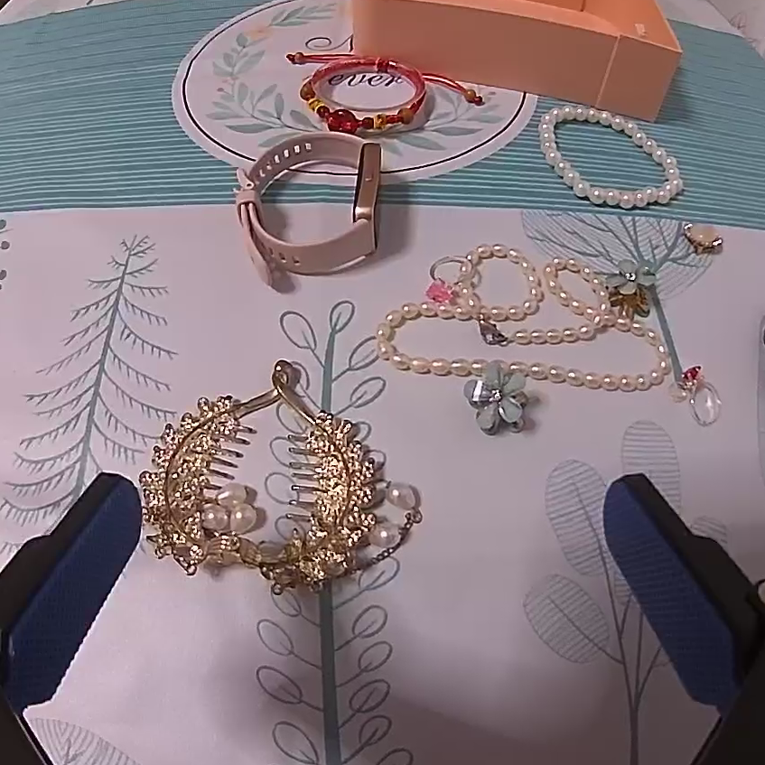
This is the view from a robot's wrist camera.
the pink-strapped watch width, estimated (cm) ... 5.3
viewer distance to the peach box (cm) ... 24.2
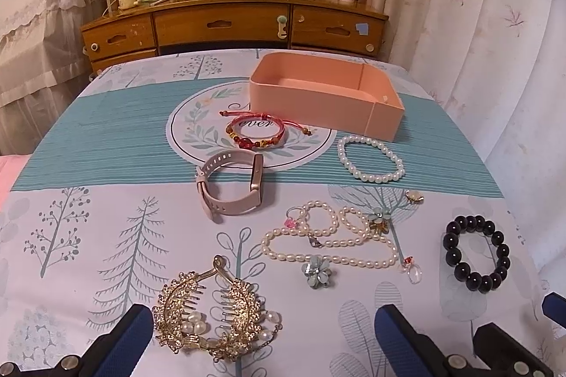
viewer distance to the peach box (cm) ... 35.0
